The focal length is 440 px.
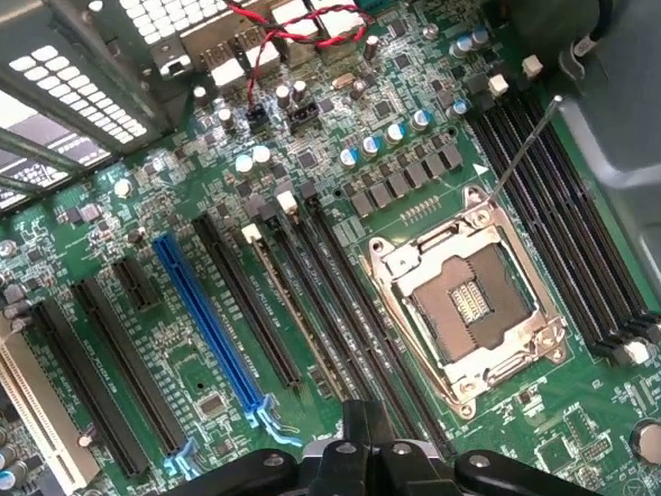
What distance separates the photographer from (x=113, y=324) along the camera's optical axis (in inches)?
8.03

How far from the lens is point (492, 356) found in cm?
22.2

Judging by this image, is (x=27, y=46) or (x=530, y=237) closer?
(x=27, y=46)

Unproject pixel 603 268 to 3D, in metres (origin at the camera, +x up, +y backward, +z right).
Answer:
(-0.011, -0.229, 0.143)

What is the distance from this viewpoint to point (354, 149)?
0.22 m

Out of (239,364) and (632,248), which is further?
(632,248)

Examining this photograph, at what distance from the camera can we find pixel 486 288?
225mm

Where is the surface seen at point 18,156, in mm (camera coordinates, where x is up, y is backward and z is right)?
(35, -169, -121)

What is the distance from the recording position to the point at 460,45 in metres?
0.22

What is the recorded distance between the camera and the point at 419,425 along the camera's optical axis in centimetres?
22.0

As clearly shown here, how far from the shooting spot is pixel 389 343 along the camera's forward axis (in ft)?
0.71

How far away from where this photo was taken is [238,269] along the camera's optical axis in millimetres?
207

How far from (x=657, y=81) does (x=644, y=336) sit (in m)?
0.12

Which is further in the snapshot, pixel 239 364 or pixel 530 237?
pixel 530 237

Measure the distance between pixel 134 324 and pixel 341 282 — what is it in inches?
4.00

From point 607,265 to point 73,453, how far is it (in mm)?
276

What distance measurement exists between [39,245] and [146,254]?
0.05 metres

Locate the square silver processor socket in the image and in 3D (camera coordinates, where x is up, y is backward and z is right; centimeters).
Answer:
(467, 303), at (-2.8, -22.5, 7.0)
